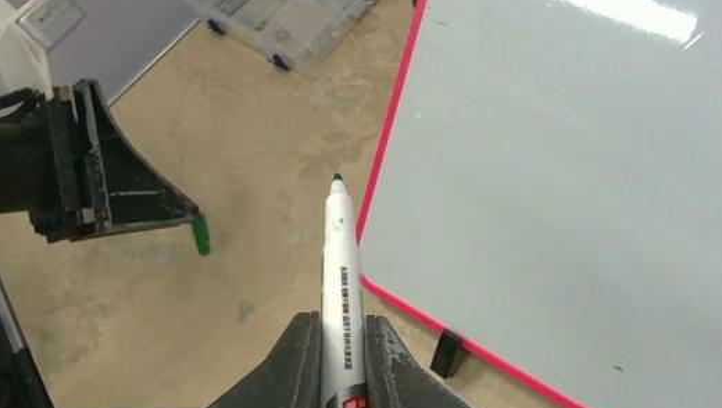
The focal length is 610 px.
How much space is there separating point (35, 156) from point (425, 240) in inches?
9.58

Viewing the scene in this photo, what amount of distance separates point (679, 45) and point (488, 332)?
18.1 cm

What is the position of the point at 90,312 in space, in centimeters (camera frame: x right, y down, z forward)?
(-24.2, 9.8, 53.2)

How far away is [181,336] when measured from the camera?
480mm

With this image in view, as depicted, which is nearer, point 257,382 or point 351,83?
point 257,382

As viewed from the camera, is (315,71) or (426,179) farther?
(315,71)

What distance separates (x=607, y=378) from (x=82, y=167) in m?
0.329

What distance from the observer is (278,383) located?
9.5 centimetres

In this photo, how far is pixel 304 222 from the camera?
1.600 ft

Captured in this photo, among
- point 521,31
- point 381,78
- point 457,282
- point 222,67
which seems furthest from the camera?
point 222,67

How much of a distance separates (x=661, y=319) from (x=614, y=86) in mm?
118

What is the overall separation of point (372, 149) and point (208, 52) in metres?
0.259

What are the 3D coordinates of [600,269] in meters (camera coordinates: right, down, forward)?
(0.124, 0.034, 0.311)

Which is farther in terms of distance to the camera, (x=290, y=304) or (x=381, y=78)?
(x=381, y=78)

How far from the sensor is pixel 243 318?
18.32 inches

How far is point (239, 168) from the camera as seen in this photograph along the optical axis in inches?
21.50

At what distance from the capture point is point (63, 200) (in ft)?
1.198

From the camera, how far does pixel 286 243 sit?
0.485 metres

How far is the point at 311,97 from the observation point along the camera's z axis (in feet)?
1.820

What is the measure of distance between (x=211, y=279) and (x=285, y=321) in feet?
0.280

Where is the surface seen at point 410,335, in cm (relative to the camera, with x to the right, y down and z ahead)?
(3.3, 8.8, 40.2)

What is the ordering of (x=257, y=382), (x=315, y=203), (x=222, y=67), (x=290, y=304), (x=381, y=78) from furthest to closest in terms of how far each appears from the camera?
1. (x=222, y=67)
2. (x=381, y=78)
3. (x=315, y=203)
4. (x=290, y=304)
5. (x=257, y=382)

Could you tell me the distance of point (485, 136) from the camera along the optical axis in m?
0.351
